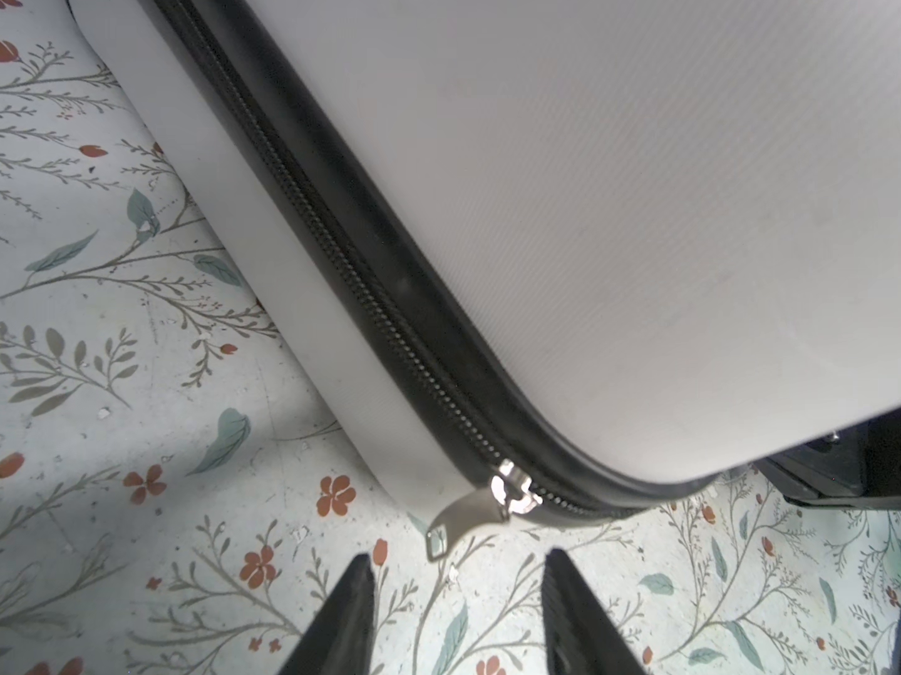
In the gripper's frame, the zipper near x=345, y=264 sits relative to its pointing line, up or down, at 2.2 in up.
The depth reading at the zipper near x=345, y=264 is 4.1 in.
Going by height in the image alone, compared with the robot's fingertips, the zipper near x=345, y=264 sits higher.
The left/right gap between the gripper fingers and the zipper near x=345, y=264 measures 1.0 in left.
